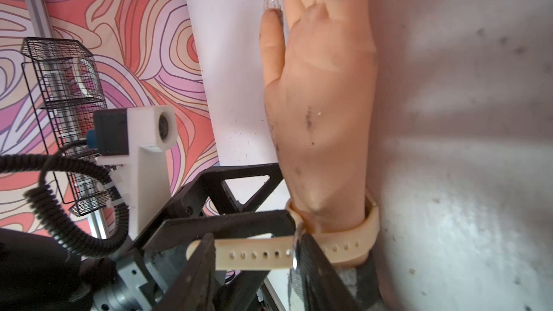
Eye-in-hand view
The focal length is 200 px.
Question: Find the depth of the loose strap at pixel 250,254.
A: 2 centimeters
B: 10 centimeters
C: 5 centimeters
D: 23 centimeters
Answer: B: 10 centimeters

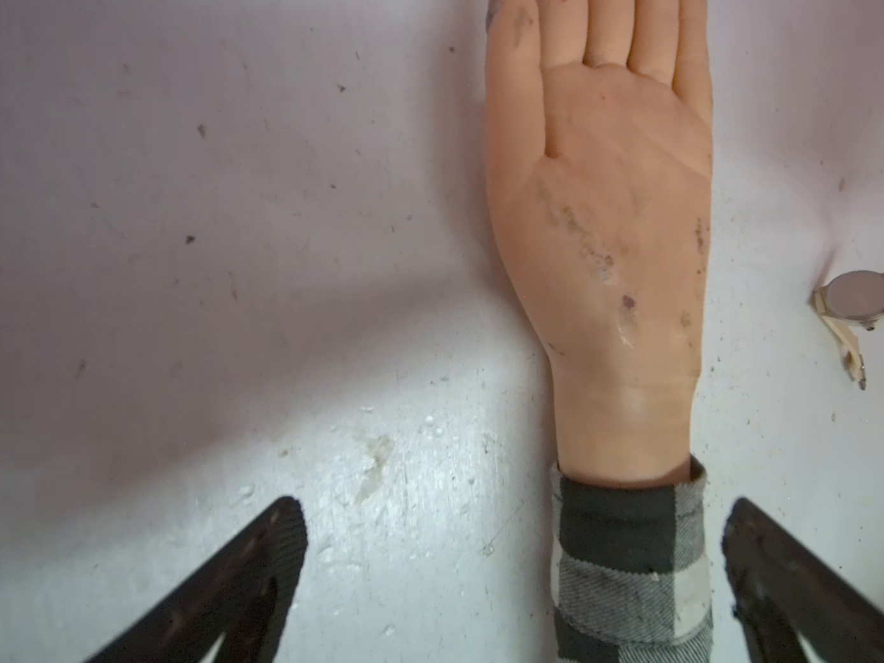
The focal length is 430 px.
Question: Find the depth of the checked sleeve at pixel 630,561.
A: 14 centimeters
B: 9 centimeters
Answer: A: 14 centimeters

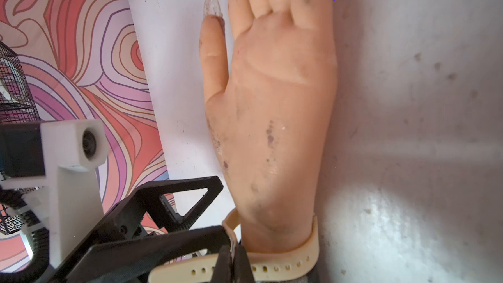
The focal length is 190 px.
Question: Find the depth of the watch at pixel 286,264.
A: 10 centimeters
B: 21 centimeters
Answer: A: 10 centimeters

